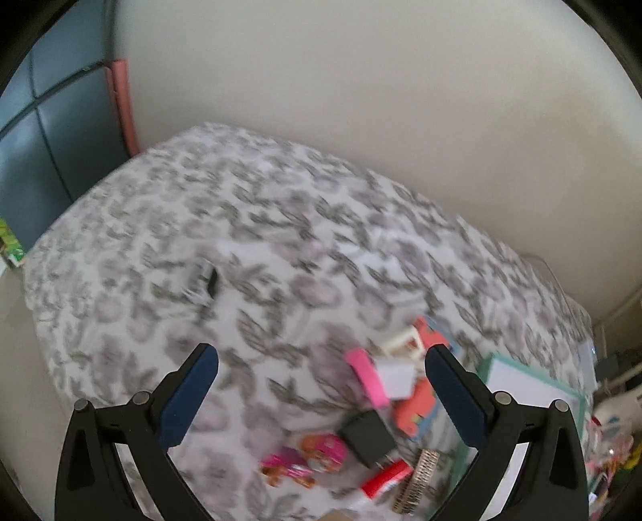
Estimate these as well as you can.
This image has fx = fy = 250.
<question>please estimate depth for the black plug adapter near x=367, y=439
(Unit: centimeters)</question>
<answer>18.9 centimeters.</answer>
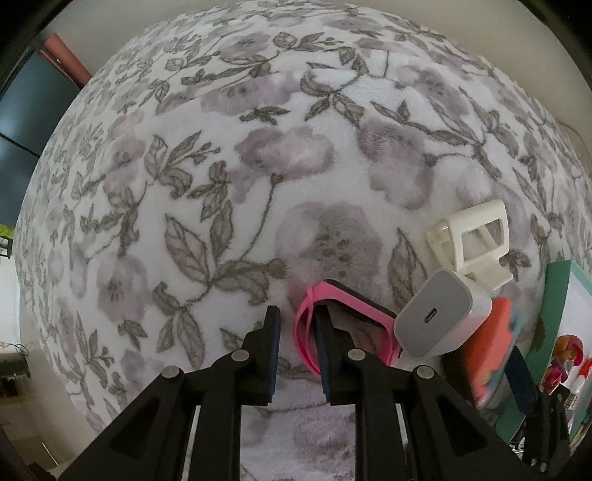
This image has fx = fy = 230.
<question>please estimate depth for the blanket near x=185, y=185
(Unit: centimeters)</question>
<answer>14.6 centimeters.</answer>
